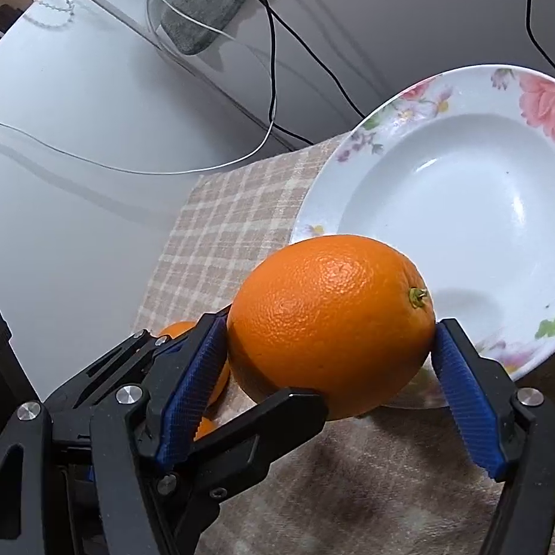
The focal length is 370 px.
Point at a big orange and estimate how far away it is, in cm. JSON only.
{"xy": [334, 315], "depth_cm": 9.6}
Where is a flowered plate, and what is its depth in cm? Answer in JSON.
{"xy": [487, 172], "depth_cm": 17.5}
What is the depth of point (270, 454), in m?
0.087
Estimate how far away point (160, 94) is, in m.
0.493
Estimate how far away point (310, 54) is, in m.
0.430
